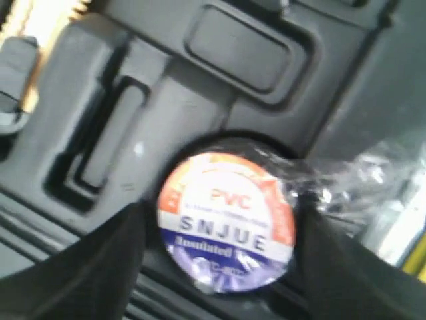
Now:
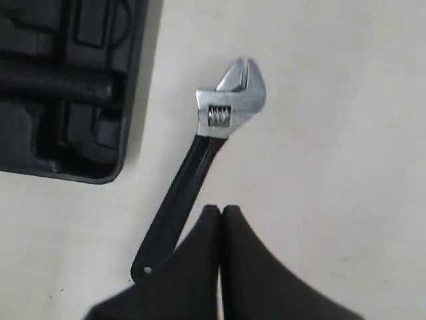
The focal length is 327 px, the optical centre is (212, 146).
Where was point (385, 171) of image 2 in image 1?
out of view
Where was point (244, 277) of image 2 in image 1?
on the gripper
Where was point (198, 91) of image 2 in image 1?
out of view
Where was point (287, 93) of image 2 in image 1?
out of view
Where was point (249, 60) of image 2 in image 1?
out of view
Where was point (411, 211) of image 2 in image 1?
out of view
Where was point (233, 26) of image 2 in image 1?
out of view
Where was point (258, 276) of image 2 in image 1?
on the gripper
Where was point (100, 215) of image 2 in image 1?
out of view
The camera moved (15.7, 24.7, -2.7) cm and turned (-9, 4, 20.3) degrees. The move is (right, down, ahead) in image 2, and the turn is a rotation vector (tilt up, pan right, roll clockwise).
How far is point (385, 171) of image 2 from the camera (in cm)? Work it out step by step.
In image 1: out of view, so can't triangulate
Depth by eye: about 25.3 cm
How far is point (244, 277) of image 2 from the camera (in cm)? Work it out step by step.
In image 1: it moves with the camera, so can't triangulate
Depth by eye: about 7.1 cm
